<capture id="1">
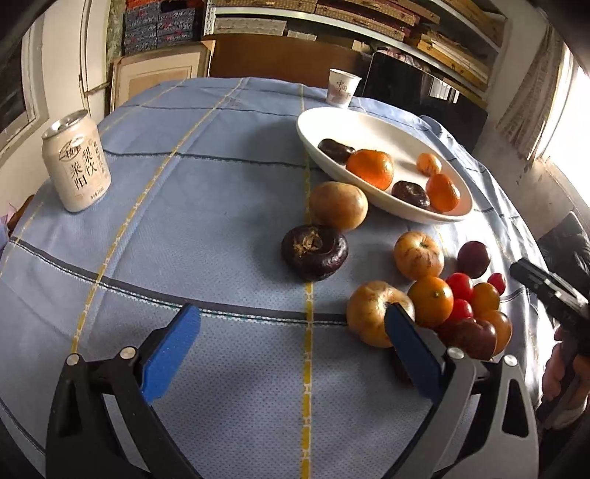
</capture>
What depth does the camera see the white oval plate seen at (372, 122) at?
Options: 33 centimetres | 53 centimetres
33 centimetres
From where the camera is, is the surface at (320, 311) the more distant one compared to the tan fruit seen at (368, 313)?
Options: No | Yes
Yes
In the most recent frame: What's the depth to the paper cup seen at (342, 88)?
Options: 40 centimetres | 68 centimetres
40 centimetres
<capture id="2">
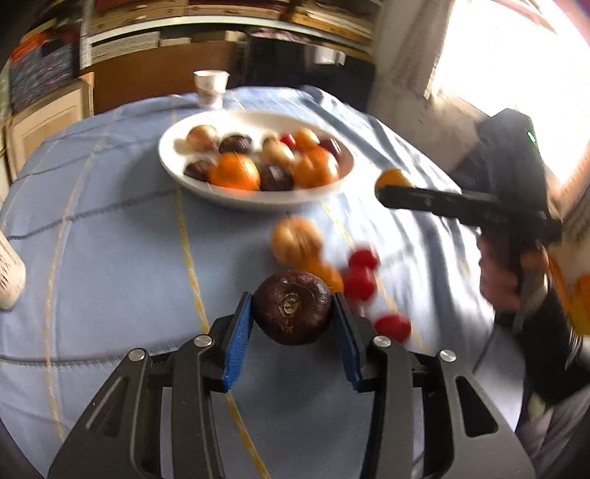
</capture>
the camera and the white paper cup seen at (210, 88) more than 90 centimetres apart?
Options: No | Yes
No
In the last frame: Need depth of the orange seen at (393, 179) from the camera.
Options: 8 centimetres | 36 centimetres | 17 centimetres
17 centimetres
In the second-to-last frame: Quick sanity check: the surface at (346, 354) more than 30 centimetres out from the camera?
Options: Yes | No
No
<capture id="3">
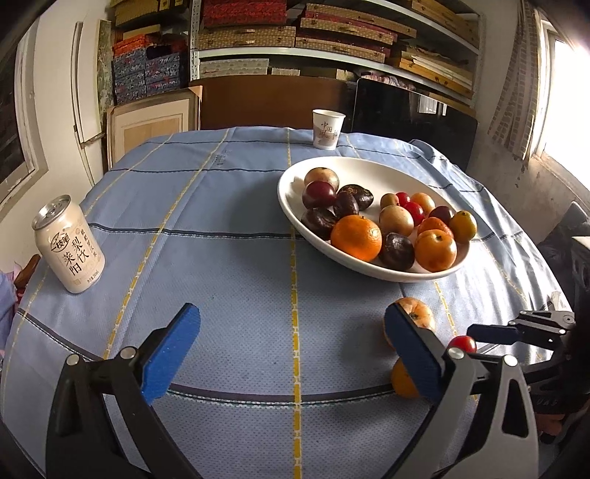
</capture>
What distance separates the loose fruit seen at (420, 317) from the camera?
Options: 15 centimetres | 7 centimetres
15 centimetres
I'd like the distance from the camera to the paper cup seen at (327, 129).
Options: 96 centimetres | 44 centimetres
44 centimetres
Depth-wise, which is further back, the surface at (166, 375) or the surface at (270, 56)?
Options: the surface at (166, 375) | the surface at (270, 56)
the surface at (270, 56)
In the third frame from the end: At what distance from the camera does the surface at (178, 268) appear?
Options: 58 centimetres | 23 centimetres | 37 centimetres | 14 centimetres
14 centimetres
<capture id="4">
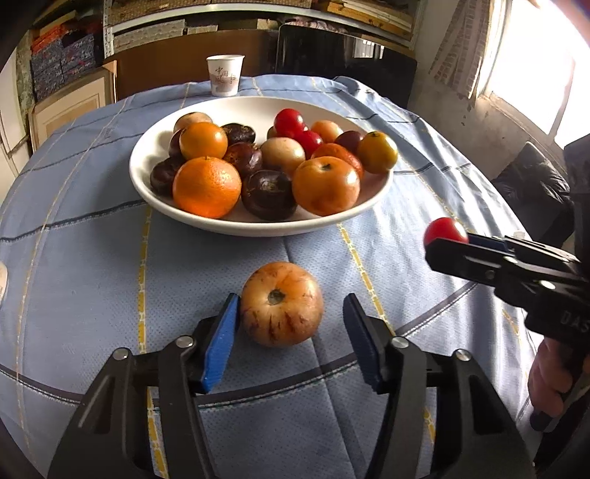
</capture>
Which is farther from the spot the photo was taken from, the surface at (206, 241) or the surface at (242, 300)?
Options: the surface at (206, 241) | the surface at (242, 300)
the surface at (206, 241)
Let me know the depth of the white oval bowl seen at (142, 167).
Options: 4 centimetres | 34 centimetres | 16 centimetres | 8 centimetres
16 centimetres
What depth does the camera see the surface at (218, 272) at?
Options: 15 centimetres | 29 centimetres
15 centimetres
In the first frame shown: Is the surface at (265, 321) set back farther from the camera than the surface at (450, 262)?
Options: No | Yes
No
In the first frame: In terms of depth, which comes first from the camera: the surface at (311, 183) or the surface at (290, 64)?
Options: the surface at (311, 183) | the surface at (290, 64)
the surface at (311, 183)
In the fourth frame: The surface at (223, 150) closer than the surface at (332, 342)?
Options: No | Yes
No
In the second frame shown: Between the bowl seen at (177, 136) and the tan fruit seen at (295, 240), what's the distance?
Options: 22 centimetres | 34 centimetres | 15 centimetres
22 centimetres
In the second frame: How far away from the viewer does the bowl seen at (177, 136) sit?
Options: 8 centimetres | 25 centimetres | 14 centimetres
25 centimetres
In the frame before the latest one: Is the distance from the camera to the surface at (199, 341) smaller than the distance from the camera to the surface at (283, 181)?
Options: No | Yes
Yes
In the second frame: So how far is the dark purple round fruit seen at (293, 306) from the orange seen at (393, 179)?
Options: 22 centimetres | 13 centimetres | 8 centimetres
13 centimetres
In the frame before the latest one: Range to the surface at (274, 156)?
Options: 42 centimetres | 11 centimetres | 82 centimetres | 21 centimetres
42 centimetres
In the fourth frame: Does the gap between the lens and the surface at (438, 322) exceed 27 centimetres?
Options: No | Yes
No
